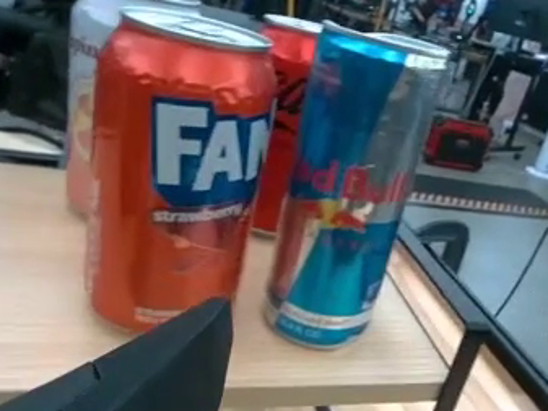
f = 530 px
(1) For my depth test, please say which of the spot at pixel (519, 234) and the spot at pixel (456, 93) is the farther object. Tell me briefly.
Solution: My answer is the spot at pixel (456, 93).
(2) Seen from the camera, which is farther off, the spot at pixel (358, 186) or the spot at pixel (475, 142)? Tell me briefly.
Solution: That would be the spot at pixel (475, 142).
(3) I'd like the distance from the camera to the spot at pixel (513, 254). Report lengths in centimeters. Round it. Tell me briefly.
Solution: Roughly 275 centimetres from the viewpoint.
